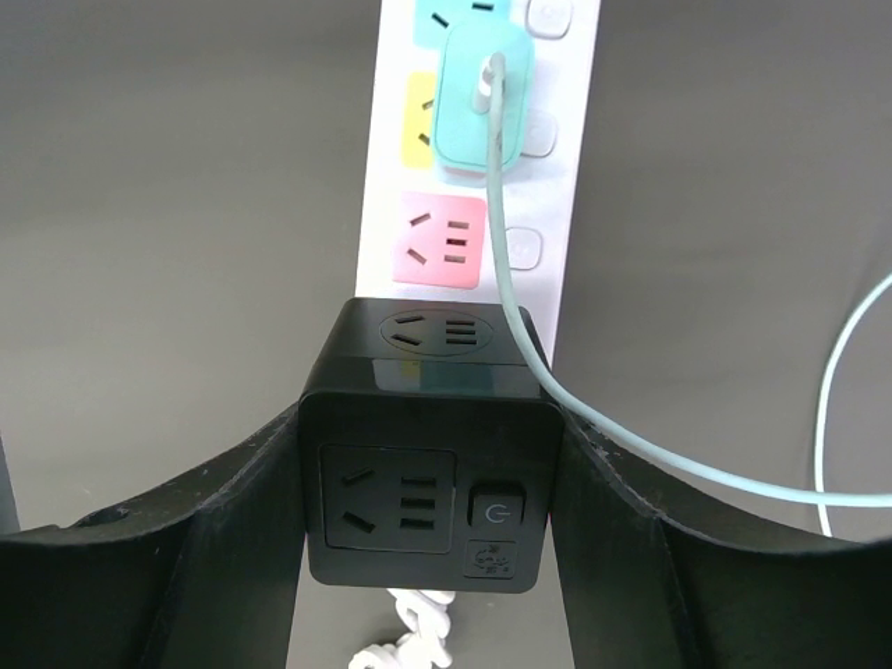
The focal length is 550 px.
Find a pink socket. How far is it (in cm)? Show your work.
Position in the image: (443, 240)
Endpoints: (433, 286), (443, 195)
Size in the image = √((443 − 433)² + (286 − 195)²) = 92 px
Actual size ≈ 3.3 cm
Depth = focal length × actual size / size in the image = 550 × 3.3 / 92 = 19.7 cm
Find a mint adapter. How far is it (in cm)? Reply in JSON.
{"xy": [480, 98], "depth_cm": 15.2}
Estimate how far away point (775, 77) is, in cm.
22.7
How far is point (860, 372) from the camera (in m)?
0.249
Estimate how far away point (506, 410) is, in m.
0.117
